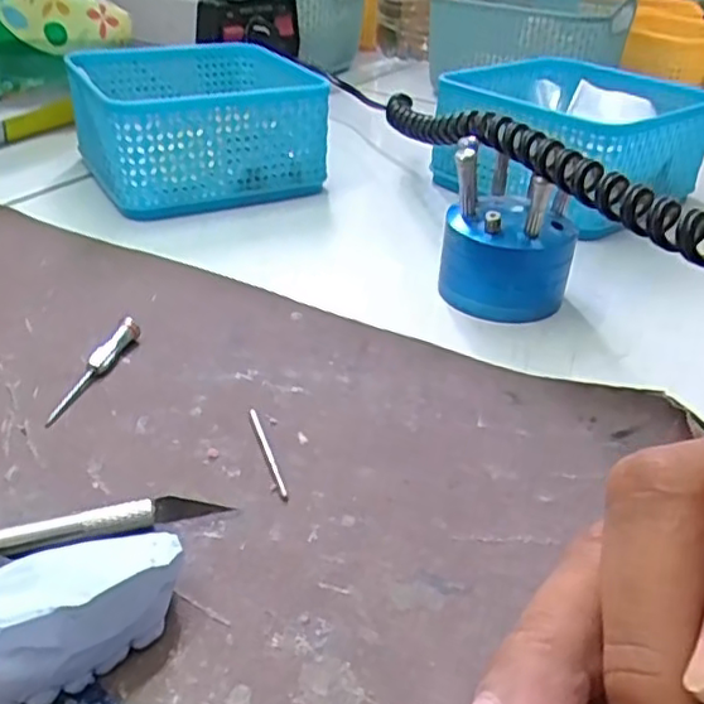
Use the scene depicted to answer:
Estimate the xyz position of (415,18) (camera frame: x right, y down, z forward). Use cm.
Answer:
(6.9, -35.9, 79.7)

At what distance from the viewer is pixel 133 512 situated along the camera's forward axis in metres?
0.210

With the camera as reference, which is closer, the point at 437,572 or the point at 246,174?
the point at 437,572

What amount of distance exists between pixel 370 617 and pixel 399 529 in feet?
0.108

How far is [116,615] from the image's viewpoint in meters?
0.169

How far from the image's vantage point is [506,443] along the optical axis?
25.4cm

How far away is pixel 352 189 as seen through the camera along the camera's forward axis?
45.6 cm

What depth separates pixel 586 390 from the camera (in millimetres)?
269

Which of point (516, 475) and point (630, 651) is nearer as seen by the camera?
point (630, 651)

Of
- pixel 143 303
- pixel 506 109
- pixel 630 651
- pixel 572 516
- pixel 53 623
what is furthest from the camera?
pixel 506 109

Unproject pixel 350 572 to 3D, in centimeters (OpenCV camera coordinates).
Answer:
(-0.1, 6.1, 20.4)

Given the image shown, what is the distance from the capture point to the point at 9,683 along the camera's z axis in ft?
0.517

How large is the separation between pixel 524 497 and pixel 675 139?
27.7 centimetres

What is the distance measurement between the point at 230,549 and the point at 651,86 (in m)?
0.411

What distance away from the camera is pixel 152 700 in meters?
0.170

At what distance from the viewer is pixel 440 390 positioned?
28.2cm

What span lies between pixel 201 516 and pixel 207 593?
0.027 m

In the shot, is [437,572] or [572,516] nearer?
[437,572]

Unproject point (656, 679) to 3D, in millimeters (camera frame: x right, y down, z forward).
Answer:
(41, 44, 100)

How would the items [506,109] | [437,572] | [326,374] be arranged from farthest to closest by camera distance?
[506,109], [326,374], [437,572]

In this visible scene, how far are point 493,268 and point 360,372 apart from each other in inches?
3.16

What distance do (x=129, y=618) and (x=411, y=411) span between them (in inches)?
5.02

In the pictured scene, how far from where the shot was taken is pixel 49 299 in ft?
1.072
